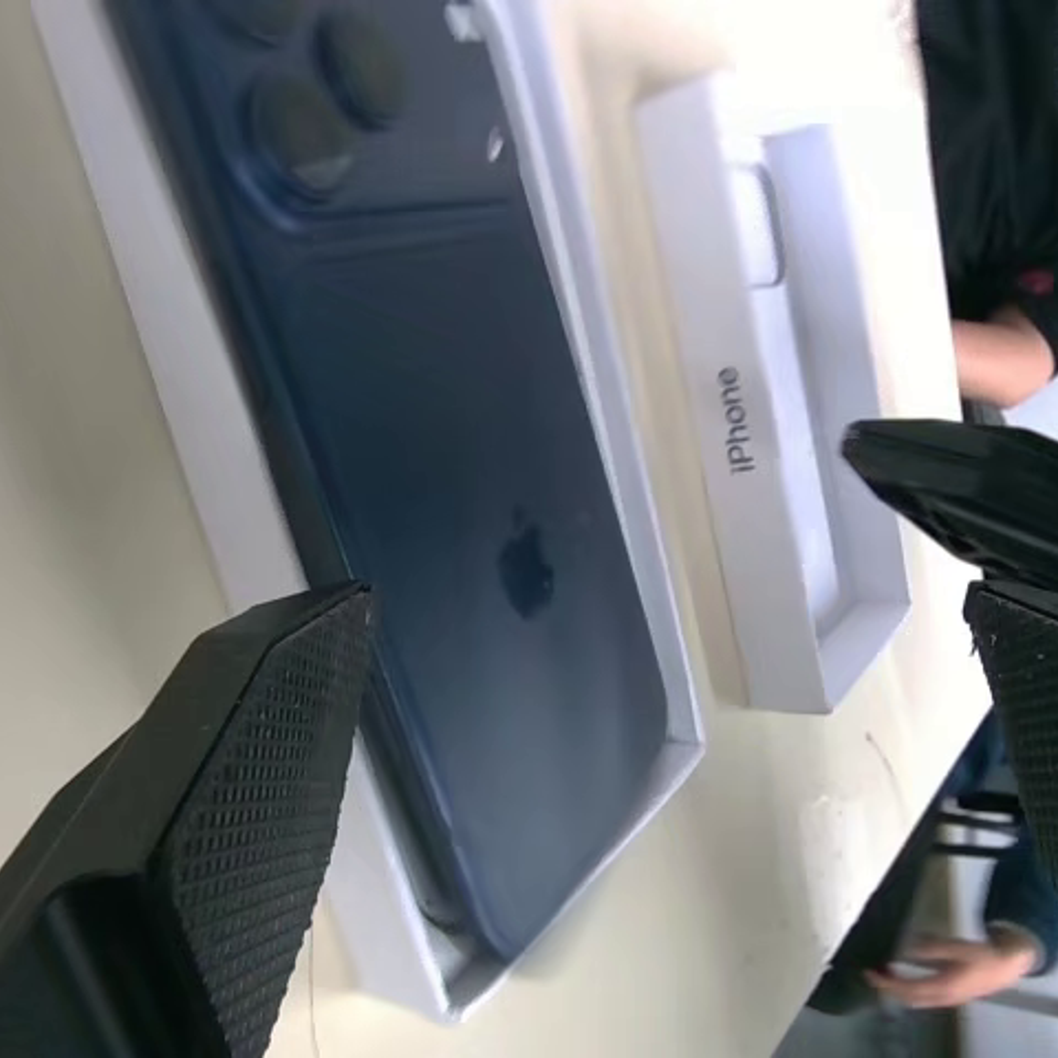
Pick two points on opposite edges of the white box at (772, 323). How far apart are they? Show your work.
True size ≈ 19.0 cm
Endpoints: (727, 76), (842, 698)
Size in pixels = √((842 - 727)² + (698 - 76)²) = 633 px
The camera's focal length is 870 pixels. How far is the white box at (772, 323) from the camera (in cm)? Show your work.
Distance = focal length × true size / size in pixels = 870 × 19.0 / 633 = 26.1 cm
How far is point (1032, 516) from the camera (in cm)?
19.4
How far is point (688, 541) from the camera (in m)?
0.254
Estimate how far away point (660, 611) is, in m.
0.194
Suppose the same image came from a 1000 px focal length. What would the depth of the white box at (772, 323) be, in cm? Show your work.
Distance = focal length × true size / size in pixels = 1000 × 19.0 / 633 = 30.0 cm
